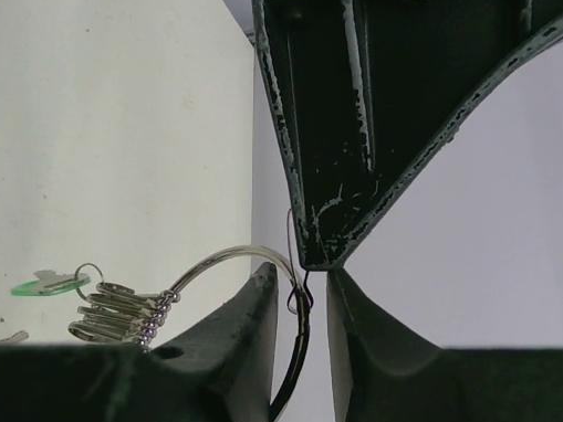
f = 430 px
The surface at (153, 102) is at a depth of 22.4 inches.
Seen from the camera, of the surface at (72, 254) and the surface at (434, 307) the further one is the surface at (434, 307).
The depth of the surface at (80, 302) is 16.5 inches.
Along the optical axis, the surface at (545, 177) is offset behind the surface at (375, 59) by 22.7 inches.
The estimated depth of the surface at (1, 150) from the camera is 14.3 inches.
A straight line from the surface at (375, 59) to the surface at (545, 177) would be 27.9 inches long.
